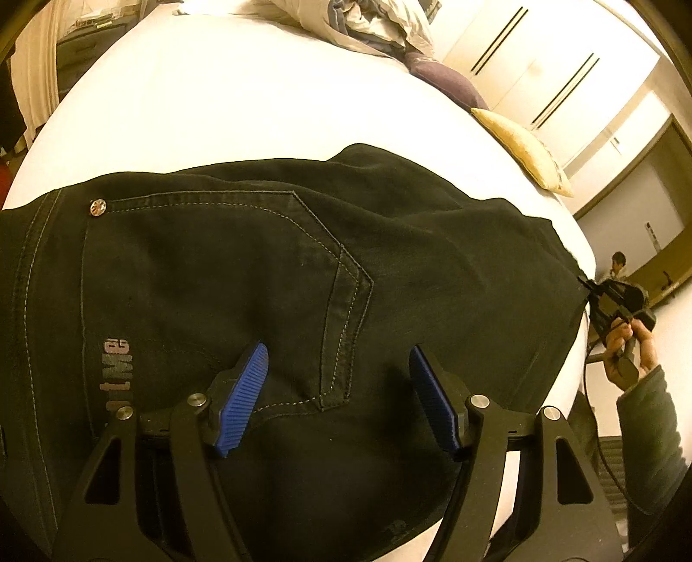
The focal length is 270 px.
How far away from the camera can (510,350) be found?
16.2 cm

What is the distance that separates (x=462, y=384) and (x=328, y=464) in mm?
67

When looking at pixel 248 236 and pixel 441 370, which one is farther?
pixel 248 236

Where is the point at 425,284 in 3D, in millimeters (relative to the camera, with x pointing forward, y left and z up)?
(157, -52, -2)

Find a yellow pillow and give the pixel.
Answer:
(523,146)

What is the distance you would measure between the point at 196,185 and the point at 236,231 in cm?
3.7

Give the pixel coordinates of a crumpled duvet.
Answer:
[368, 21]

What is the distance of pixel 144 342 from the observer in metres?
0.089

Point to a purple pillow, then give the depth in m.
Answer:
(445, 82), 0.826 m

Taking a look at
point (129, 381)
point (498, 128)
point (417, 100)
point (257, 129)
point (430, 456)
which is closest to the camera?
point (129, 381)

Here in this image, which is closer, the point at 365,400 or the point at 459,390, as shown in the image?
the point at 459,390

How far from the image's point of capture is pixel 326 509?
3.28 inches

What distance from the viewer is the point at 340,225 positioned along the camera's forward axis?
0.487 ft

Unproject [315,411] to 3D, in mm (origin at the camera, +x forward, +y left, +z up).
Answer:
(111, 11, -60)

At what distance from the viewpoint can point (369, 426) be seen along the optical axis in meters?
0.113

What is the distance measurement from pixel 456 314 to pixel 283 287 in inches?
4.26

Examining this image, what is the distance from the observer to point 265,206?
0.442ft

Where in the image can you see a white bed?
[225,103]

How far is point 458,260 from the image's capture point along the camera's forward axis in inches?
6.82

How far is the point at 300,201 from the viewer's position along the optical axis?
0.144m

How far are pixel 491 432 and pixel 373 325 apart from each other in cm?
8.5
